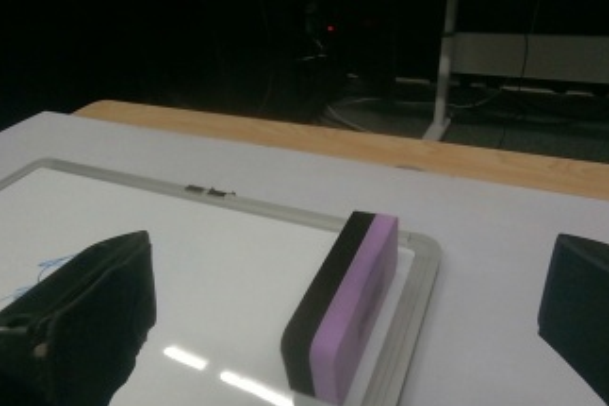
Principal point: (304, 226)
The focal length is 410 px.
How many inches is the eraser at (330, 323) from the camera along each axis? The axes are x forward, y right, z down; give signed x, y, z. 7.6, 0.5, 1.8
